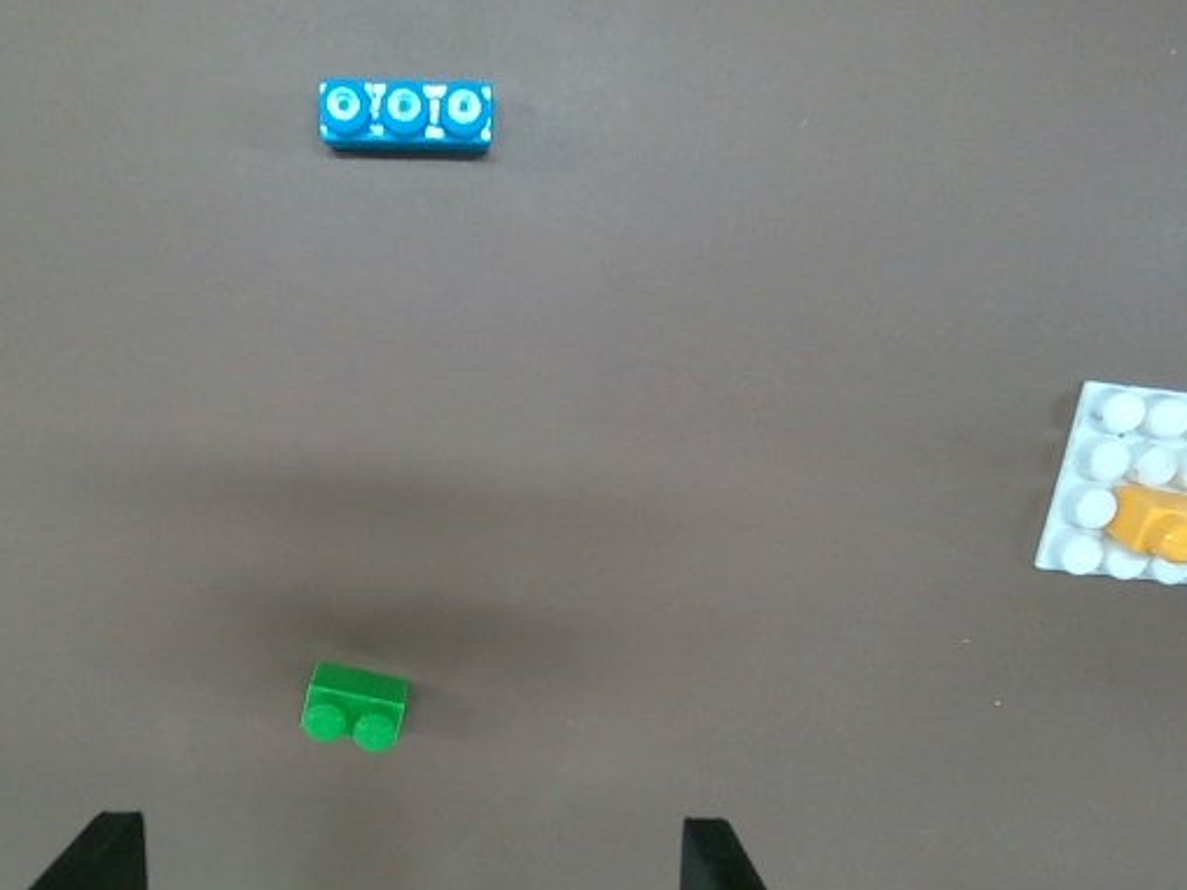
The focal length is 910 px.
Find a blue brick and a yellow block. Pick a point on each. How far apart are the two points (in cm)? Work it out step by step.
Blue brick: pixel (365, 115), depth: about 48.4 cm
Yellow block: pixel (1164, 524), depth: about 56.6 cm
Gap across the image: about 54.2 cm
Depth gap = 56.6 - 48.4 = 8.2 cm
Straight-line distance = sqrt(gap across the image^2 + depth gap^2) = sqrt(54.2^2 + 8.2^2) = 54.8 cm
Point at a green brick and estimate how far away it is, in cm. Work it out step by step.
Location: (356, 704)
Edge pixels: (308, 698), (404, 718)
Apparent size = sqrt((404 - 308)^2 + (718 - 698)^2) = 98 px
Actual size: about 6.3 cm
Depth = focal length * actual size / apparent size = 910 * 6.3 / 98 = 58.5 cm
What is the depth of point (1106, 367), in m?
0.581
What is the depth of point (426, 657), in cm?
61.8
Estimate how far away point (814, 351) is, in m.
0.571
